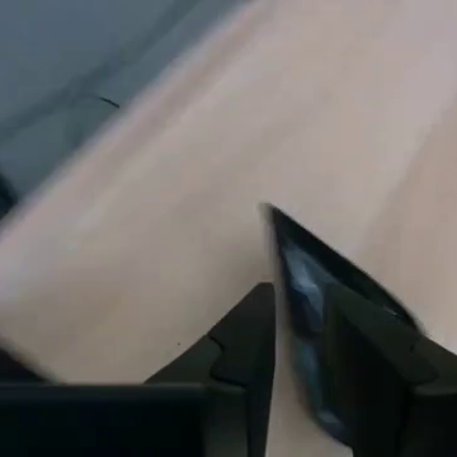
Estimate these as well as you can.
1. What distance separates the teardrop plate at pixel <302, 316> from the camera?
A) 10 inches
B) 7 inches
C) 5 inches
C) 5 inches
